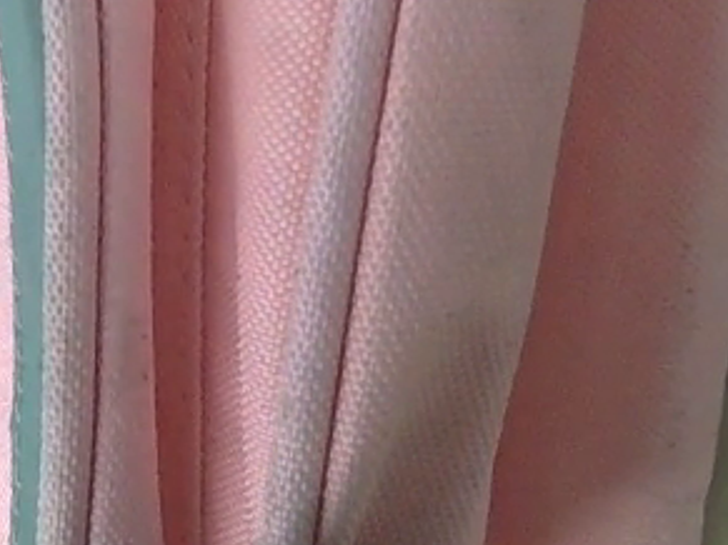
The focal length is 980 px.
Compute the depth of the surface at <168, 131> in camera coordinates.
(1) 9.0 inches
(2) 42.0 inches
(3) 4.2 inches
(4) 19.4 inches
3
Out of the surface at <611, 163> and the surface at <326, 108>, which one is the farther away?
(1) the surface at <326, 108>
(2) the surface at <611, 163>
2
Is the surface at <308, 241> more distant from the camera than 8 inches?
(1) No
(2) Yes
1
the camera and the surface at <639, 21> less than 9 inches apart?
(1) No
(2) Yes
2
How far does the surface at <138, 488> lie from the point of view of this shot?
(1) 2.0 inches
(2) 4.1 inches
2
